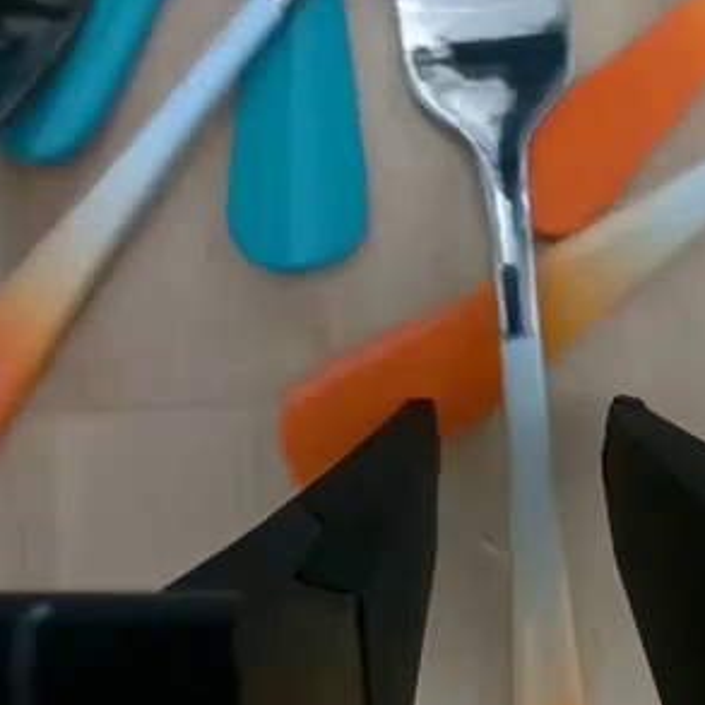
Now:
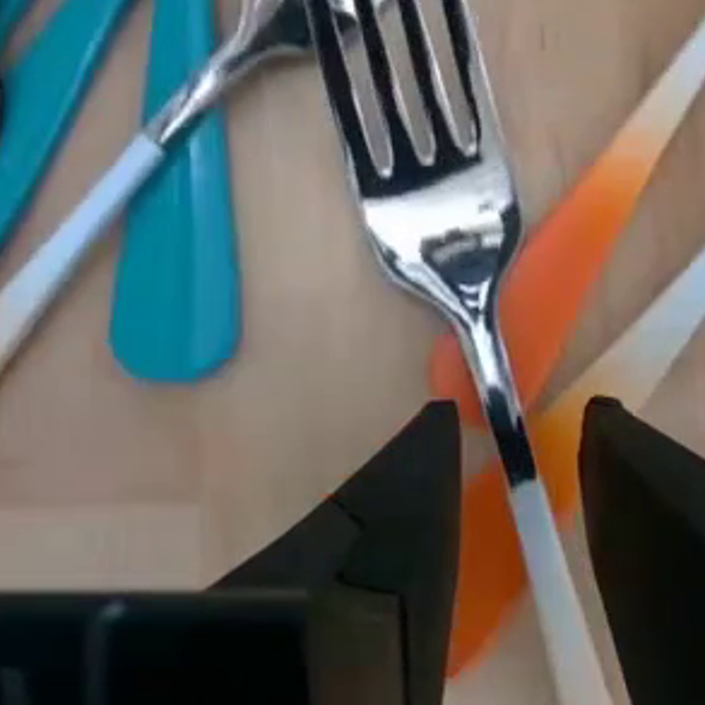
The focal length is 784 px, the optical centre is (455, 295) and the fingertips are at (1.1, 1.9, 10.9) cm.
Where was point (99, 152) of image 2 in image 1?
[210, 12]
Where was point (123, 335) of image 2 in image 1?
[241, 220]
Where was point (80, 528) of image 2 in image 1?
[196, 436]
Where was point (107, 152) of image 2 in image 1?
[217, 13]
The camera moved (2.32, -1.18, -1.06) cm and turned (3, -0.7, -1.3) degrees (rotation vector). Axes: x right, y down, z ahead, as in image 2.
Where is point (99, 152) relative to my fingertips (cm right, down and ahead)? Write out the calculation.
In image 1: (210, 12)
Lens distortion: small
Corrected for the turn = (210, 12) rotated by (-3, 0.7, 1.3) degrees = (230, 53)
Shift in x = 230 - 99 = 131 px
Pixels from centre = 230 - 455 = -225 px
Depth = (focal length * move right - pixels from centre * move ahead) / shift = (784 * 2.32 - (-225) * (-1.06)) / 131 = (1818.88 - 238.5) / 131 = 1580.38 / 131 = 12.1 cm
Right of the camera = (x - centre x) * depth / focal length = (99 - 455) * 12.1 / 784 = -5.5 cm
Down from the camera = (y - centre y) * depth / focal length = (152 - 295) * 12.1 / 784 = -2.2 cm
Offset = (right, down, depth) - fingertips = (-5.5, -2.2, 12.1) - (1.1, 1.9, 10.9) = (-6.6, -4.1, 1.2) cm
Between the fingers? no
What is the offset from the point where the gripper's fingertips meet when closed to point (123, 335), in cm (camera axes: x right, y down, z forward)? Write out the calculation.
In image 1: (241, 220)
Lens distortion: small
Corrected for the turn = (241, 220) rotated by (-3, 0.7, 1.3) degrees = (253, 257)
Shift in x = 253 - 123 = 130 px
Pixels from centre = 253 - 455 = -202 px
Depth = (focal length * move right - pixels from centre * move ahead) / shift = (784 * 2.32 - (-202) * (-1.06)) / 130 = (1818.88 - 214.12) / 130 = 1604.76 / 130 = 12.3 cm
Right of the camera = (x - centre x) * depth / focal length = (123 - 455) * 12.3 / 784 = -5.2 cm
Down from the camera = (y - centre y) * depth / focal length = (335 - 295) * 12.3 / 784 = 0.6 cm
Offset = (right, down, depth) - fingertips = (-5.2, 0.6, 12.3) - (1.1, 1.9, 10.9) = (-6.3, -1.3, 1.4) cm
Between the fingers? no
